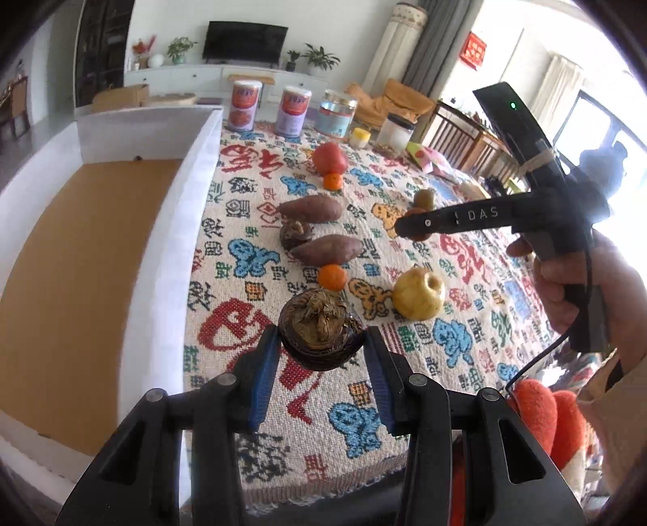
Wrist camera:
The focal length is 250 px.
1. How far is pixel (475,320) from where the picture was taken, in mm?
~327 mm
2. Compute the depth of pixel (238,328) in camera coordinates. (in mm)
~225 mm
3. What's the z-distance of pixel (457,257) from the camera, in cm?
~41.8 cm
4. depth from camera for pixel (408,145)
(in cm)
~65.8 cm
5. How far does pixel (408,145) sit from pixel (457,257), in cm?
~42.7 cm
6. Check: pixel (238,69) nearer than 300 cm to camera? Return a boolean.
true
